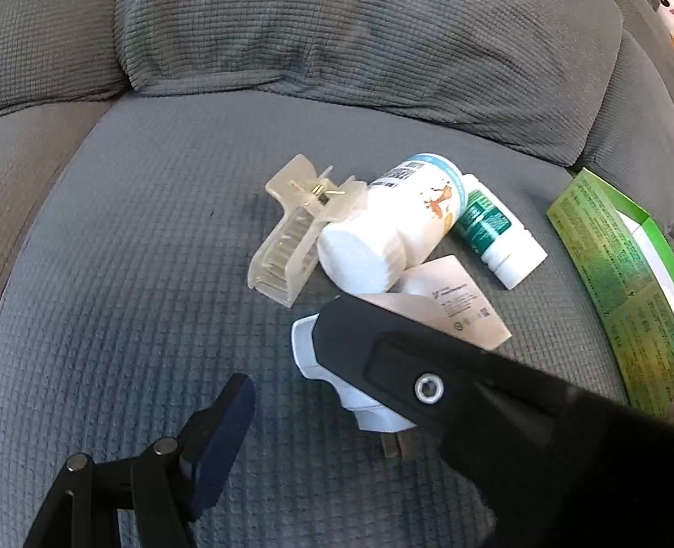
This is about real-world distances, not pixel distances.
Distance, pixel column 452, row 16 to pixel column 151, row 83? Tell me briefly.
It comes to 0.308 meters.
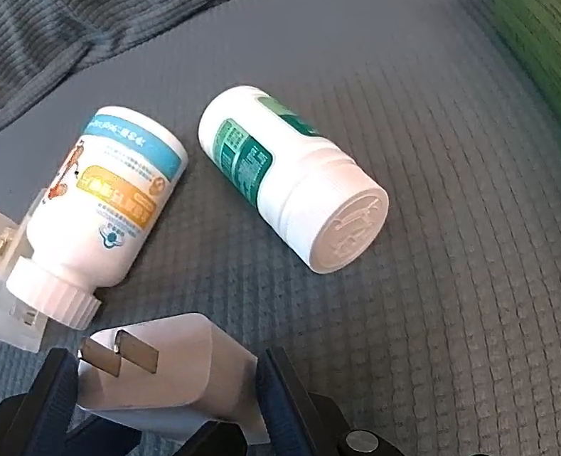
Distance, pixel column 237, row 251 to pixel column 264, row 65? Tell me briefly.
It comes to 0.120 meters.
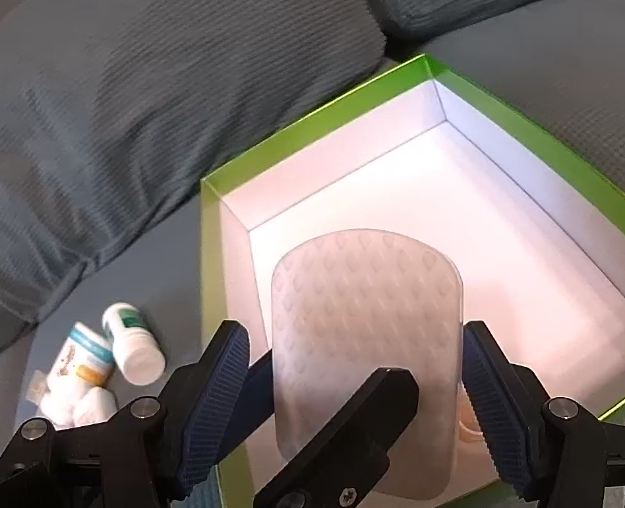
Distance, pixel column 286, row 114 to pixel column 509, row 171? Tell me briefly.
It comes to 0.273 meters.
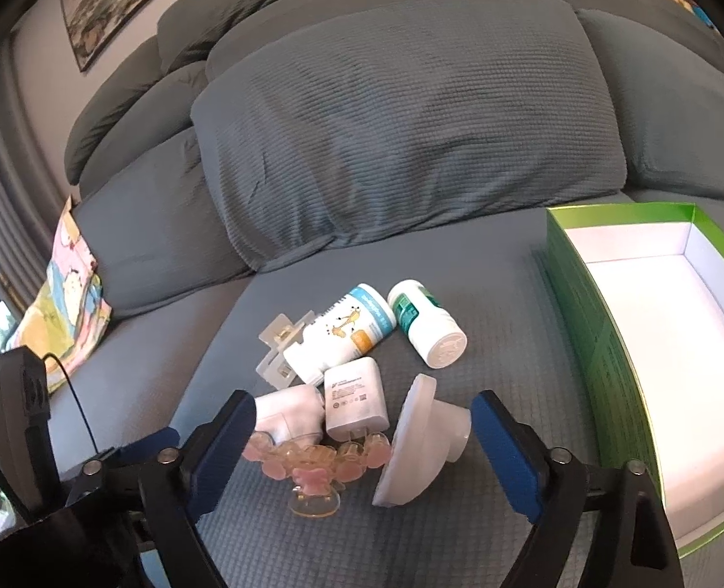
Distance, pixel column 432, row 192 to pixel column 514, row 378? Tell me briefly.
It comes to 0.267 meters.
